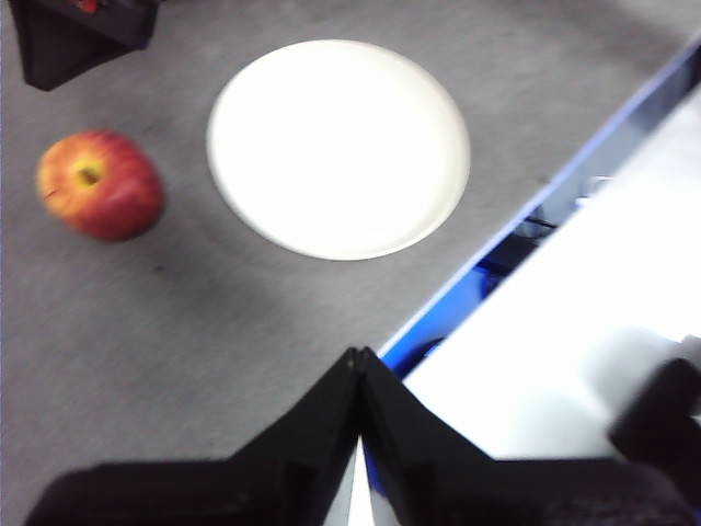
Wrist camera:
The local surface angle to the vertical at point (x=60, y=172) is 81°.
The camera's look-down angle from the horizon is 69°.
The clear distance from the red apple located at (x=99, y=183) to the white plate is 0.037 m.
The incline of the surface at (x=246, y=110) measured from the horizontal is 21°.
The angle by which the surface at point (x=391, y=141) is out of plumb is 88°.
